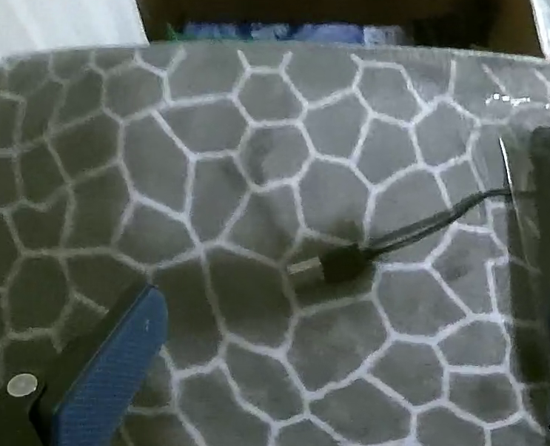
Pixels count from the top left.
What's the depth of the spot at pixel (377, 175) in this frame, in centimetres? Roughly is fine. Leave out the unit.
19
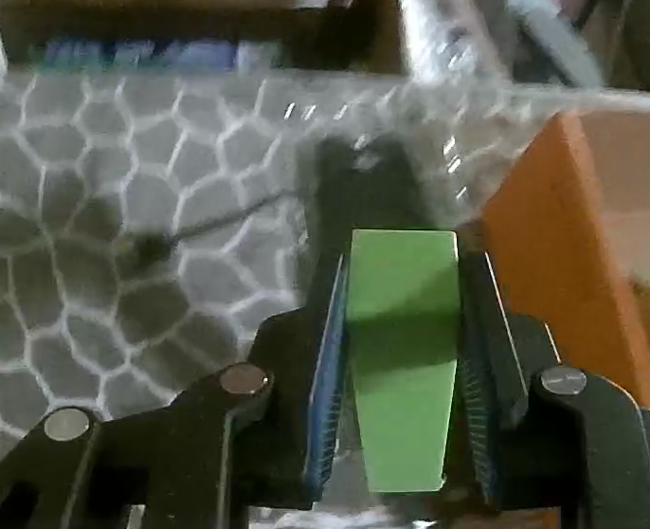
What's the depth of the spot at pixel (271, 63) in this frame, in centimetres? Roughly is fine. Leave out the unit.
72
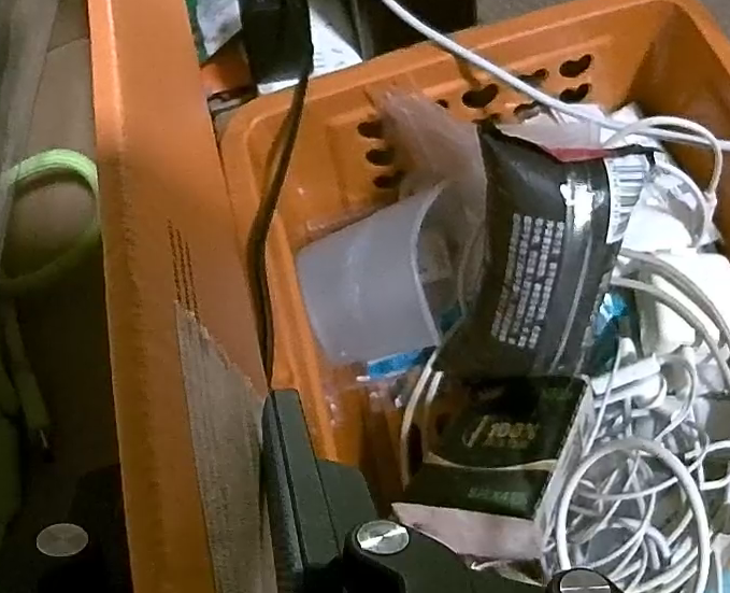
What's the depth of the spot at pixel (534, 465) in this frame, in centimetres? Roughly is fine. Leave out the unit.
22
